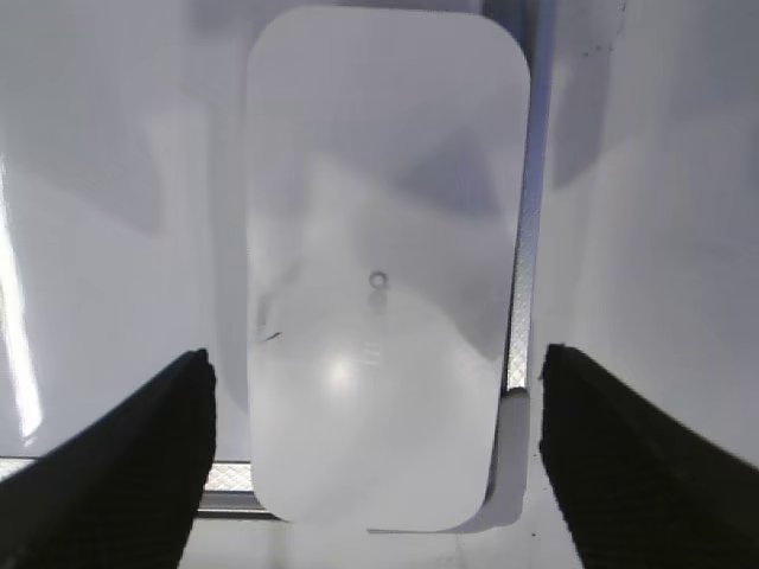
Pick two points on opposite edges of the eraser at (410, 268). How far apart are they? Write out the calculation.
Actual size ≈ 5.9 cm
Opposite edges: (249, 264), (511, 272)
Apparent size = √((511 − 249)² + (272 − 264)²) = 262 px
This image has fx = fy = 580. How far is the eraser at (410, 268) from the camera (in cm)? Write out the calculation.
Distance from the camera = focal length × actual size ÷ apparent size = 580 × 5.9 ÷ 262 = 13.1 cm
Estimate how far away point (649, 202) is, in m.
0.168
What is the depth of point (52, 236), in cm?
16.7
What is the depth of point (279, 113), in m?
0.125
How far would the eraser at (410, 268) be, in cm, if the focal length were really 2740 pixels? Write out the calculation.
Distance from the camera = focal length × actual size ÷ apparent size = 2740 × 5.9 ÷ 262 = 61.7 cm
